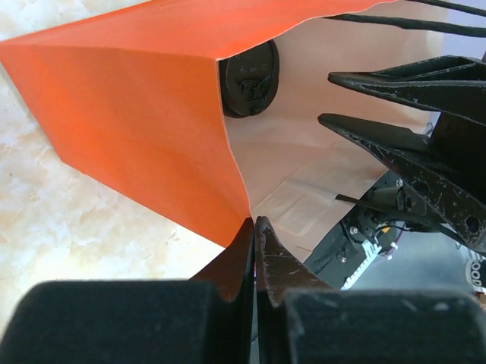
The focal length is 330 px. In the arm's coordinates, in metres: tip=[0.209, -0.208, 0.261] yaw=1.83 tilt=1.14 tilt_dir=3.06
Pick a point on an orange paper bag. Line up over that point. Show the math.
Orange paper bag: pixel (115, 77)
Spot straight below the gripper: (119, 230)
Offset right in the picture: about -0.058 m
Offset up in the picture: about 0.067 m
Picture right, in the arm's axes = (cos(yaw), sin(yaw)) = (cos(1.83), sin(1.83)) = (-0.256, 0.967)
Picture up, in the arm's axes = (-sin(yaw), cos(yaw)) = (-0.967, -0.256)
Move = offset right * picture right + offset up * picture up = -0.058 * (-0.256, 0.967) + 0.067 * (-0.967, -0.256) = (-0.050, -0.073) m
Target = tip + move = (0.209, -0.208) + (-0.050, -0.073) = (0.159, -0.281) m
Distance to move = sqrt((-0.050)^2 + (-0.073)^2) = 0.088 m
Lined up already (within 0.02 m)? 0.088 >= 0.02, so no
